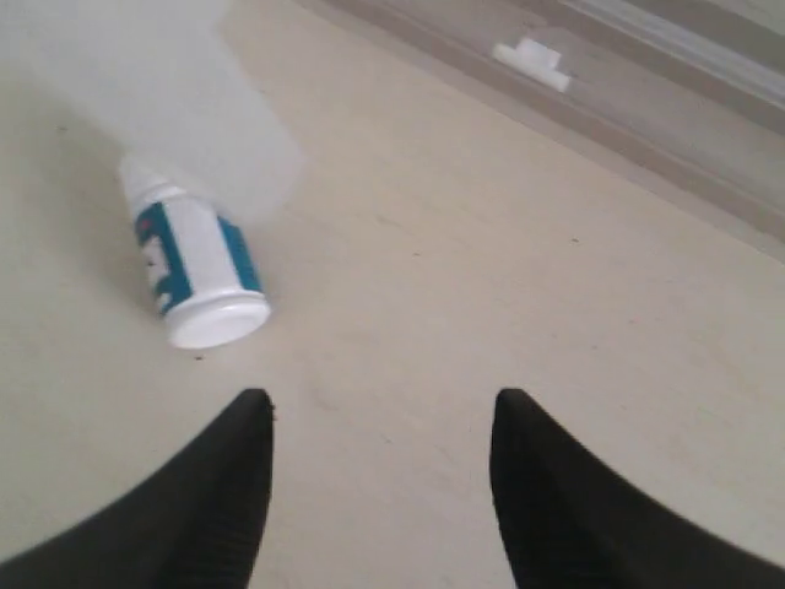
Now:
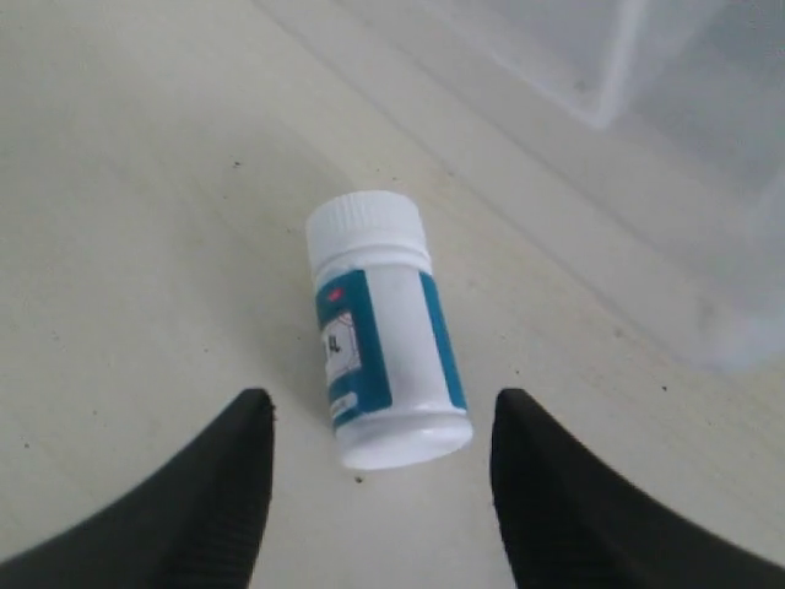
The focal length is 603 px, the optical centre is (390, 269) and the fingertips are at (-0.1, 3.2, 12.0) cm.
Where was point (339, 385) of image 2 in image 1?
[158, 288]
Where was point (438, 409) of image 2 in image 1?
[231, 293]
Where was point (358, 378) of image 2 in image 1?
[169, 281]
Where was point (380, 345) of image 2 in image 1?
[182, 255]
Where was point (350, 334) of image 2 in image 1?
[160, 251]
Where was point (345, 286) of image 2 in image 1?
[151, 215]
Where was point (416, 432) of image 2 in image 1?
[217, 311]
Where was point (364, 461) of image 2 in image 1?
[189, 340]
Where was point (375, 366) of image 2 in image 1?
[179, 271]
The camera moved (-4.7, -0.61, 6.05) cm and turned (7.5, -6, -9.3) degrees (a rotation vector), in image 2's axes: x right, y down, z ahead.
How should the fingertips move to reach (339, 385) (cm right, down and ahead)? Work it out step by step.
Same point in image 1: (158, 288)
Lens distortion: small
With the camera's turn undone = (158, 288) rotated by (-7.5, 6, 9.3) degrees = (220, 333)
Disparity in x = 220 - 339 = -119 px
Pixels from centre = 220 - 390 = -170 px
Depth = (focal length · move right - pixels from centre · move ahead) / disparity = (603 · (-4.7) - (-170) · 6.05) / (-119) = (-2834.1 - (-1028.5)) / (-119) = -1805.6 / (-119) = 15.2 cm
Right of the camera = (x - centre x) · depth / focal length = (339 - 390) · 15.2 / 603 = -1.3 cm
Down from the camera = (y - centre y) · depth / focal length = (385 - 269) · 15.2 / 603 = 2.9 cm
Offset = (right, down, depth) - fingertips = (-1.3, 2.9, 15.2) - (-0.1, 3.2, 12.0) = (-1.2, -0.3, 3.2) cm
Between the fingers? no
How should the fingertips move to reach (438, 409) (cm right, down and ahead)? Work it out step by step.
Same point in image 1: (231, 293)
Lens distortion: small
With the camera's turn undone = (231, 293) rotated by (-7.5, 6, 9.3) degrees = (287, 350)
Disparity in x = 287 - 438 = -151 px
Pixels from centre = 287 - 390 = -103 px
Depth = (focal length · move right - pixels from centre · move ahead) / disparity = (603 · (-4.7) - (-103) · 6.05) / (-151) = (-2834.1 - (-623.15)) / (-151) = -2210.95 / (-151) = 14.6 cm
Right of the camera = (x - centre x) · depth / focal length = (438 - 390) · 14.6 / 603 = 1.2 cm
Down from the camera = (y - centre y) · depth / focal length = (409 - 269) · 14.6 / 603 = 3.4 cm
Offset = (right, down, depth) - fingertips = (1.2, 3.4, 14.6) - (-0.1, 3.2, 12.0) = (1.3, 0.2, 2.6) cm
Between the fingers? no
